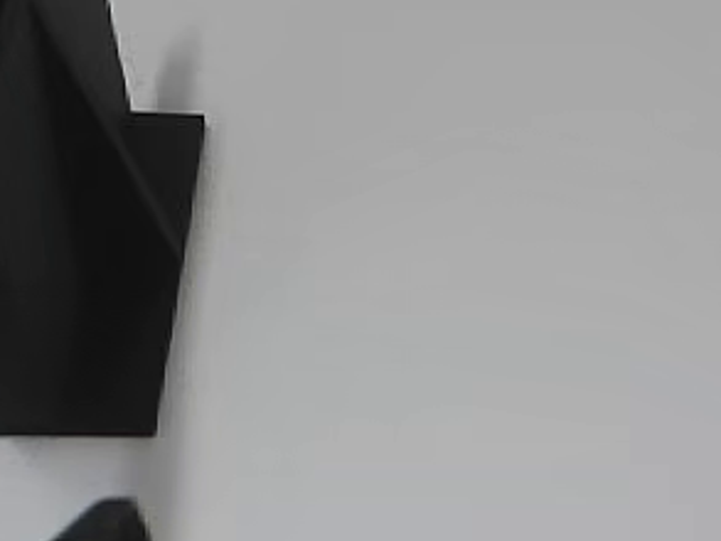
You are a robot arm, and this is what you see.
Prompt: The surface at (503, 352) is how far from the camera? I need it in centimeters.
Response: 43 centimeters

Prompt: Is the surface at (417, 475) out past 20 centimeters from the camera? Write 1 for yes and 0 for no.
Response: 1

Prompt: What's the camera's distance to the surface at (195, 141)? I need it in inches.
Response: 20 inches

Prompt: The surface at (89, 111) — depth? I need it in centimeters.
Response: 40 centimeters

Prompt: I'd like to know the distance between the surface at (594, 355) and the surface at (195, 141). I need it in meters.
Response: 0.18 meters

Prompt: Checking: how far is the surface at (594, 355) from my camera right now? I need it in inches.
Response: 17 inches

